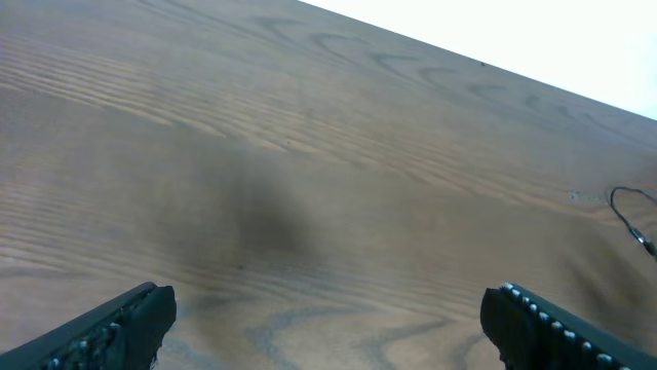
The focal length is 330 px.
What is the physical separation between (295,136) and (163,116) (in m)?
0.160

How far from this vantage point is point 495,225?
18.35 inches

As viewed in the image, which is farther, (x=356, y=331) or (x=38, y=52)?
(x=38, y=52)

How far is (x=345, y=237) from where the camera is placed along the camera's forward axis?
0.386m

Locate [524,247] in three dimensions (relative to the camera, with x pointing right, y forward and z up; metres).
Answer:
(0.269, 0.461, -0.086)

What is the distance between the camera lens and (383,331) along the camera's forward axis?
1.126ft

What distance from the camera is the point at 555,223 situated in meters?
0.505

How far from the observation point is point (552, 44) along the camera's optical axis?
666 millimetres

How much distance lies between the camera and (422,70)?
608 millimetres

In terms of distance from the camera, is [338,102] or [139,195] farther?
[338,102]

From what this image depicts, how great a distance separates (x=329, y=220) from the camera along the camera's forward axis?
1.283 feet

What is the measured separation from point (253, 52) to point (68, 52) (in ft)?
0.749

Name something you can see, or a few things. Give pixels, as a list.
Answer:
- cables (638,235)

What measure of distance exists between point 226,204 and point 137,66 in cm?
22.5

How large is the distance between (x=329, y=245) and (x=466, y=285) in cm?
17.7

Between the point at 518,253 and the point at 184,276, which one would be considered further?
the point at 518,253

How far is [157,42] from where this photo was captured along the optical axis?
17.82 inches

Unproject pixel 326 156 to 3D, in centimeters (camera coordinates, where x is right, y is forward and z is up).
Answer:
(-0.5, 43.8, 3.7)
